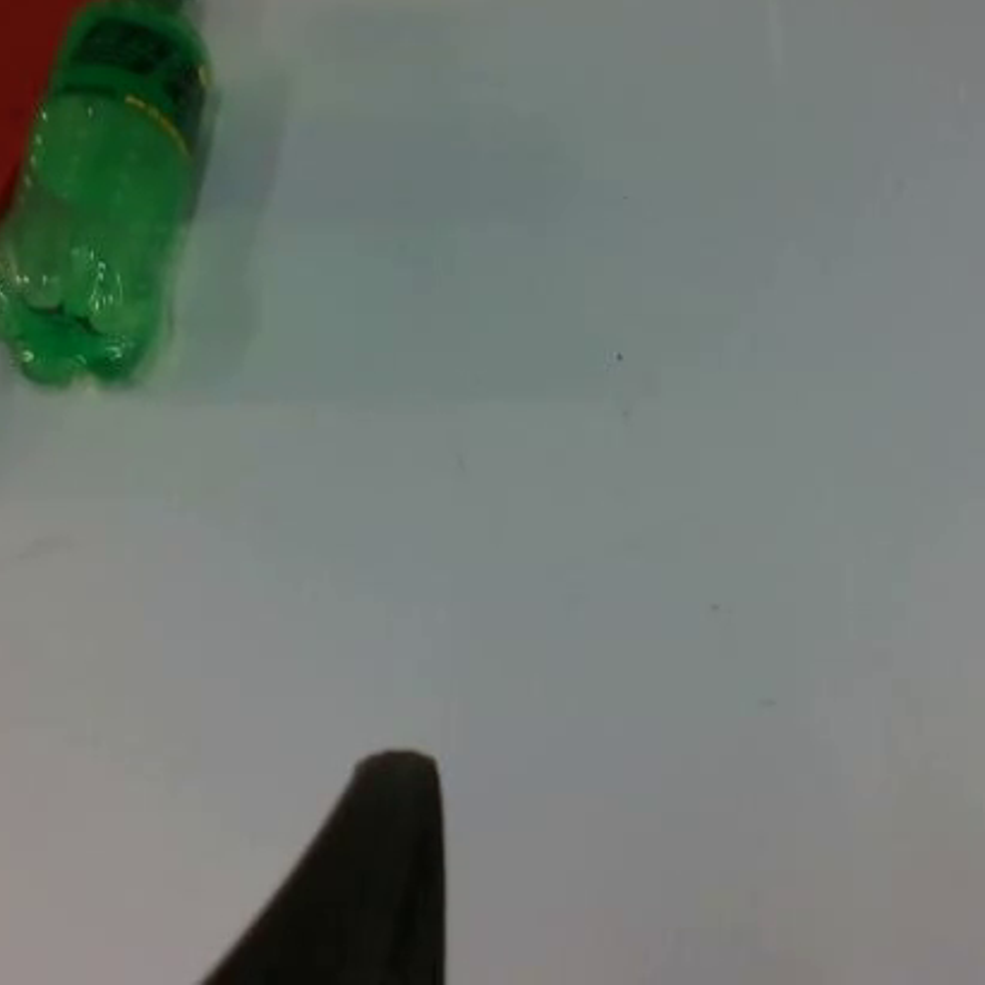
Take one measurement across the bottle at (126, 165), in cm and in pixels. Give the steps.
Real size ≈ 6.4 cm
Edge pixels: (33, 142), (198, 184)
Size in pixels = √((198 - 33)² + (184 - 142)²) = 170 px
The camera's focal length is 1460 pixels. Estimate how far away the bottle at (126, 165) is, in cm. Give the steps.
Depth = focal length · real size / size in pixels = 1460 · 6.4 / 170 = 55.0 cm
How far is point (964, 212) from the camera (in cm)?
58.0
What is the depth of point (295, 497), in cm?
49.8
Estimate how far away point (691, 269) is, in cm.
56.5
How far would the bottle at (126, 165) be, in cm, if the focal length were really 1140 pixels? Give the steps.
Depth = focal length · real size / size in pixels = 1140 · 6.4 / 170 = 42.9 cm
